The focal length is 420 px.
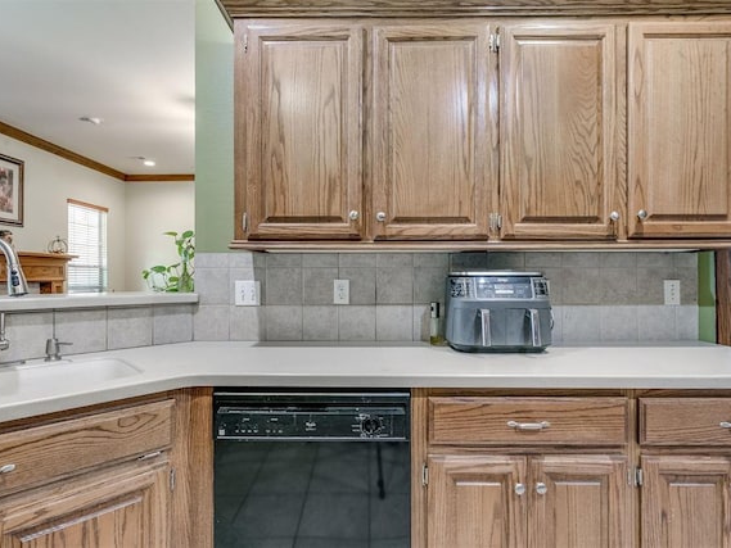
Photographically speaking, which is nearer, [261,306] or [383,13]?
[383,13]

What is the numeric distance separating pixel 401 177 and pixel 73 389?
1205 millimetres

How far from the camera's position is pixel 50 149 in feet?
15.4

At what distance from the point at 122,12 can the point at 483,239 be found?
2.45 metres

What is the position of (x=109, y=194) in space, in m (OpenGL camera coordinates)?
(-3.56, 1.11, -5.81)

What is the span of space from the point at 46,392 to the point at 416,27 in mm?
1645

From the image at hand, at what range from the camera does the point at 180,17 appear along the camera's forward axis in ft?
8.04

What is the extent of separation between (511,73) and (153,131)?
4.03m

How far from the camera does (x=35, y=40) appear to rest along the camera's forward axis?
2.72 m

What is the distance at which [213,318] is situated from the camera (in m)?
1.91

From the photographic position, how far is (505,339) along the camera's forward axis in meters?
1.57

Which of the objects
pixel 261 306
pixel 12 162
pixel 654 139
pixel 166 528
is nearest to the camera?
pixel 166 528

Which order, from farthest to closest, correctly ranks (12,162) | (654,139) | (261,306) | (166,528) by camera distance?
(12,162) → (261,306) → (654,139) → (166,528)

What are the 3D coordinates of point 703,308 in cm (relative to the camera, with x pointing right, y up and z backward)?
(153, -16, -191)

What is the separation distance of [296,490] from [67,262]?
462 cm

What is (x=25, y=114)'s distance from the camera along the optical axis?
394 cm

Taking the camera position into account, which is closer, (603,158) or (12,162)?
(603,158)

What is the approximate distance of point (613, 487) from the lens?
1266mm

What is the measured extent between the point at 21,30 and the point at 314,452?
3.17 metres

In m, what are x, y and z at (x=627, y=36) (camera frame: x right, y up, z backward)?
(0.96, 0.87, -1.55)

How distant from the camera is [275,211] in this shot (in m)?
1.56

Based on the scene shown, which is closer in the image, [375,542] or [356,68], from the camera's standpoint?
[375,542]

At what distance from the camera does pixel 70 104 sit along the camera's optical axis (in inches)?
146
